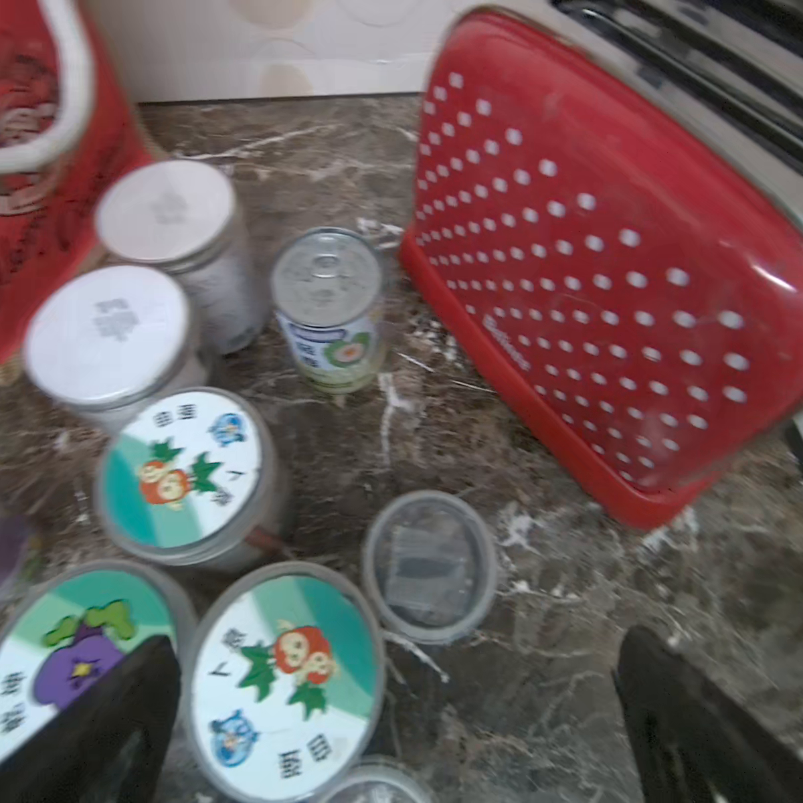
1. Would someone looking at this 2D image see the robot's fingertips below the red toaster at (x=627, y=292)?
yes
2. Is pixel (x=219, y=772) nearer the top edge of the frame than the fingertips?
no
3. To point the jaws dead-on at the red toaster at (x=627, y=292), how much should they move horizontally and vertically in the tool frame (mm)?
101 mm right, 38 mm up
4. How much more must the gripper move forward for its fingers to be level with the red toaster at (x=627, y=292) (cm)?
about 13.7 cm
